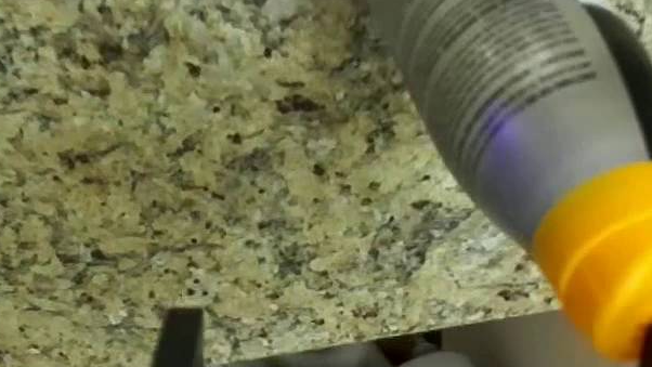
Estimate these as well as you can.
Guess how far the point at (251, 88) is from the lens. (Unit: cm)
I'd estimate 32.9 centimetres.
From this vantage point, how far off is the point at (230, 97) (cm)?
33.1 centimetres or so.
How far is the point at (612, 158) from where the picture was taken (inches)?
6.5 inches from the camera.
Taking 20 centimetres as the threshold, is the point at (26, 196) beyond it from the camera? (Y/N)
Y
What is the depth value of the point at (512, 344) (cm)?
Somewhere near 102.6 centimetres.
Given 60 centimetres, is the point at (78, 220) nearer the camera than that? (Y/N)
Y
